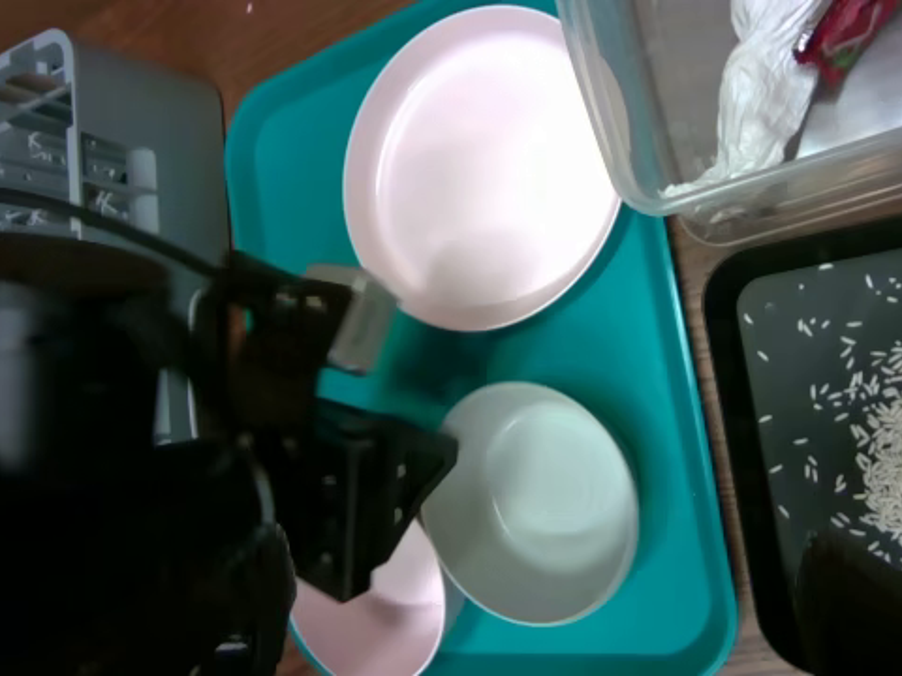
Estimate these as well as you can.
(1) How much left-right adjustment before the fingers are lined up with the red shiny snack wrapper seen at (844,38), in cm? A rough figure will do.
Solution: Just about 13 cm right.
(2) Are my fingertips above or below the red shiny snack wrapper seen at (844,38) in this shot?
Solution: The fingertips appear below the red shiny snack wrapper seen at (844,38) in the shot.
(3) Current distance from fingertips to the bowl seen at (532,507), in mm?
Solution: Looks like 255 mm.
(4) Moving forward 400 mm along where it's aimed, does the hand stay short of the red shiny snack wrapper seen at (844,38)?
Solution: No
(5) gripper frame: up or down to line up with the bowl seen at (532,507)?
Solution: It's down in the gripper's frame.
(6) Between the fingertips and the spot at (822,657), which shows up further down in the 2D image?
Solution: The spot at (822,657) is further down in the 2D image.
